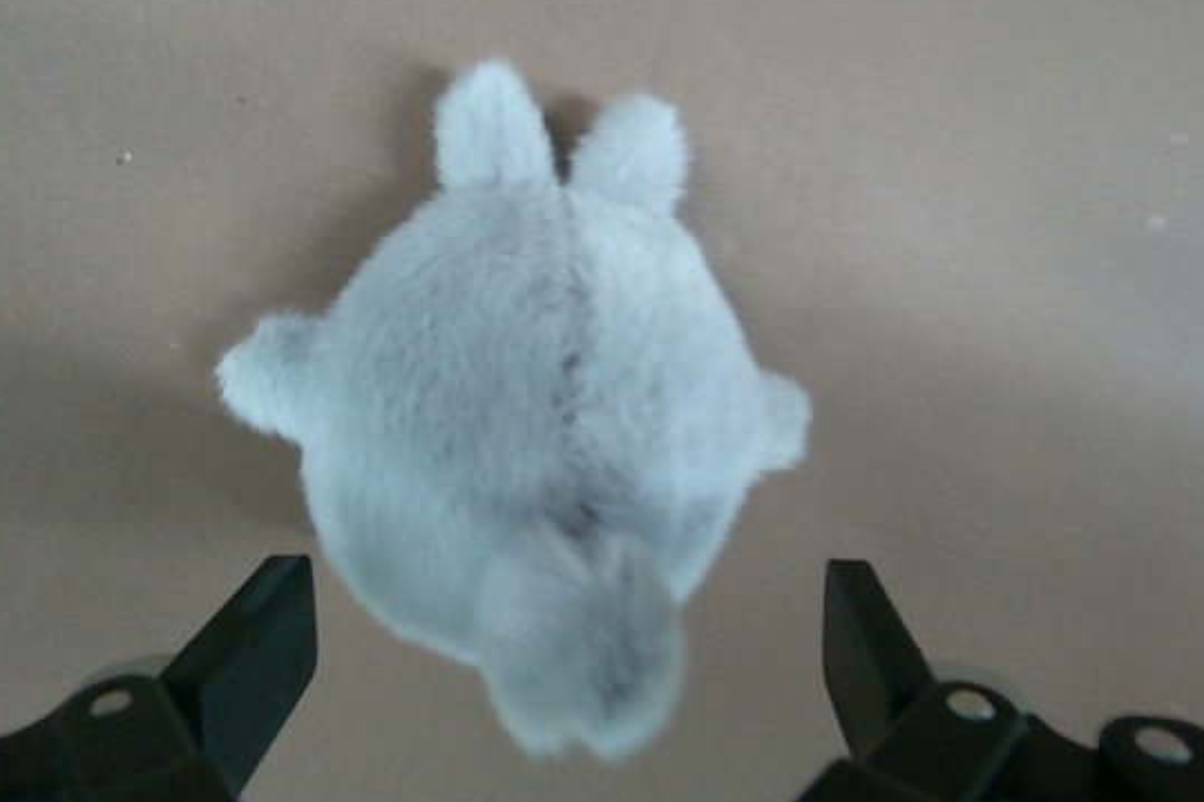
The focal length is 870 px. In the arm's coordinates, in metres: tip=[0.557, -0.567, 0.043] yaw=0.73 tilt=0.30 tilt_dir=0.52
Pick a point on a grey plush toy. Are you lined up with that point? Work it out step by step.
Grey plush toy: pixel (537, 407)
Spot straight below the gripper: (569, 609)
Error right in the image ≈ -0.007 m
Error up in the image ≈ 0.043 m
Image right, in the arm's axes = (cos(yaw), sin(yaw)) = (cos(0.73), sin(0.73)) = (0.745, 0.667)
Image up, in the arm's axes = (-sin(yaw), cos(yaw)) = (-0.667, 0.745)
Move = error right * image right + error up * image up = -0.007 * (0.745, 0.667) + 0.043 * (-0.667, 0.745) = (-0.034, 0.027) m
New position = tip + move = (0.557, -0.567) + (-0.034, 0.027) = (0.523, -0.540) m
Distance to move = sqrt((-0.034)^2 + 0.027^2) = 0.043 m
Lined up (within 0.02 m)? 0.043 >= 0.02, so no
